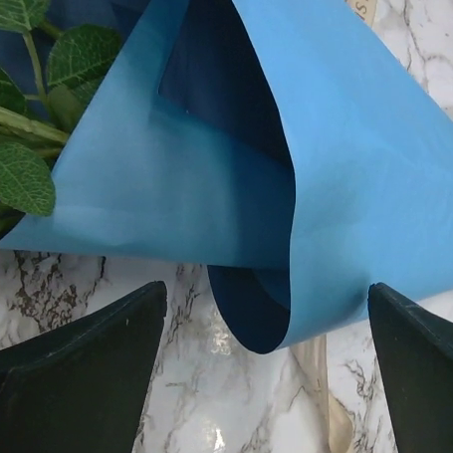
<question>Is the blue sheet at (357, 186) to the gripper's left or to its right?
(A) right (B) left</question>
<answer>A</answer>
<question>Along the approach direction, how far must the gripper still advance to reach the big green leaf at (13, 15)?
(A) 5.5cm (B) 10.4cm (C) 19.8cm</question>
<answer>A</answer>
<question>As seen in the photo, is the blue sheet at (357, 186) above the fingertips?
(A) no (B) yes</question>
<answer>B</answer>
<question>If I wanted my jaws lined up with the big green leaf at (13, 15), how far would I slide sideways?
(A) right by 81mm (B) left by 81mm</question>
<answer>B</answer>
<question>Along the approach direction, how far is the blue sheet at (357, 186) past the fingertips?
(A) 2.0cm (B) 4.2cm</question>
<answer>A</answer>
